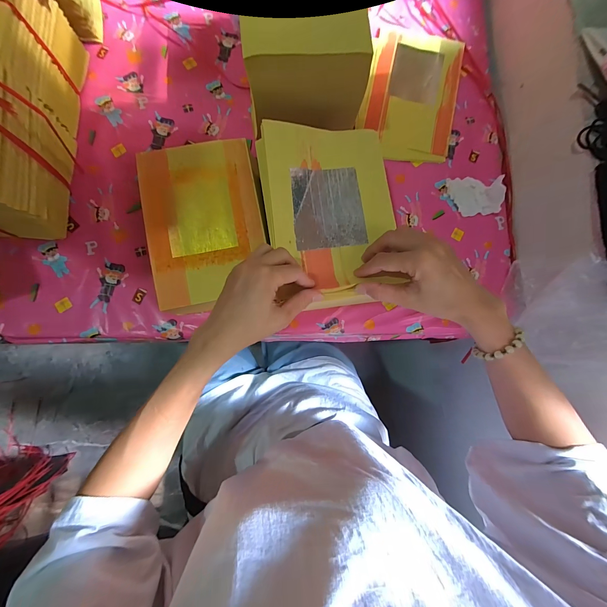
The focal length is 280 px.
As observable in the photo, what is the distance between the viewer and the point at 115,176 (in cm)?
44.2

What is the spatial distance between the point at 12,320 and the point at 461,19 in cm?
93.3

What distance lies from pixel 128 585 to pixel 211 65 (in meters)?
0.690

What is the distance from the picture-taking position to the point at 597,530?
0.219 metres

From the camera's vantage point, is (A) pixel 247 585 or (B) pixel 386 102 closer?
(A) pixel 247 585

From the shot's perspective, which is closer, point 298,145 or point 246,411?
point 298,145

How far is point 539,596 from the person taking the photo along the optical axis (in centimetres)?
17.6

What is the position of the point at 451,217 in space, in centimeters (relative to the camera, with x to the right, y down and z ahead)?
(25.7, -14.9, 48.6)

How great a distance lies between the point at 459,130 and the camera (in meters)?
0.508

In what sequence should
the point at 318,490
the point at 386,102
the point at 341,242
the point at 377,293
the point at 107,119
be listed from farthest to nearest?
1. the point at 386,102
2. the point at 107,119
3. the point at 341,242
4. the point at 377,293
5. the point at 318,490

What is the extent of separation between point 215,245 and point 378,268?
22.5 centimetres

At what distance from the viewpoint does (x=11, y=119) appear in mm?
328

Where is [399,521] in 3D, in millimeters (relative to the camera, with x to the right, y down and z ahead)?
(70, 160, 204)

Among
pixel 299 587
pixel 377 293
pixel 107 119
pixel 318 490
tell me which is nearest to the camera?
pixel 299 587

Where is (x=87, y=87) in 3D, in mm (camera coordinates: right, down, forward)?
(-354, -353, 459)

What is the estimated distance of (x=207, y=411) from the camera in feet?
1.715

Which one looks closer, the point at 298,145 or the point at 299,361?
the point at 298,145

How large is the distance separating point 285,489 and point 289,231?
27.7cm

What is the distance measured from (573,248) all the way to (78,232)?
71.0 centimetres

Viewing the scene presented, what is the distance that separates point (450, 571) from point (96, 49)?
797 millimetres

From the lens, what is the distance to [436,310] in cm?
29.3

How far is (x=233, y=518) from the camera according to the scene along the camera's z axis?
0.225 meters

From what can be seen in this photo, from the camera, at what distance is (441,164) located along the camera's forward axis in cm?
49.6
